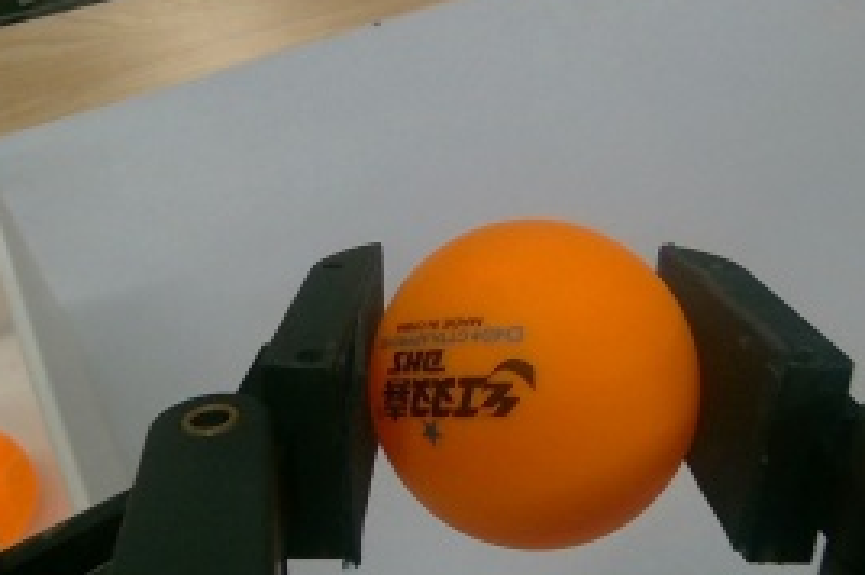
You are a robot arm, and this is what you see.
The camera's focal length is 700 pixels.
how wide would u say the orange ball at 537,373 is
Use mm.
Approximately 41 millimetres.
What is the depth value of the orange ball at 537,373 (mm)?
Approximately 79 millimetres.
